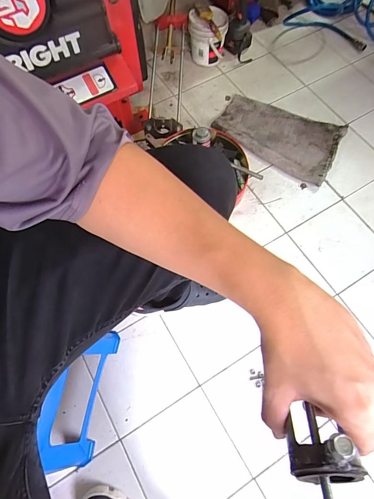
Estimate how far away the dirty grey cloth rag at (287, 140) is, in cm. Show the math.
Endpoints: (210, 123), (334, 159)
Physical size ≈ 39.9 cm
Size in the image = √((334 − 210)² + (159 − 123)²) = 129 px
Focal length ≈ 310 px
Depth = focal length × physical size ÷ size in the image = 310 × 39.9 ÷ 129 = 95.9 cm
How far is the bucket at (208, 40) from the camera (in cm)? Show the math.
Endpoints: (210, 6), (209, 67)
Physical size ≈ 20.5 cm
Size in the image = √((210 − 209)² + (67 − 6)²) = 61 px
Depth = focal length × physical size ÷ size in the image = 310 × 20.5 ÷ 61 = 104.2 cm
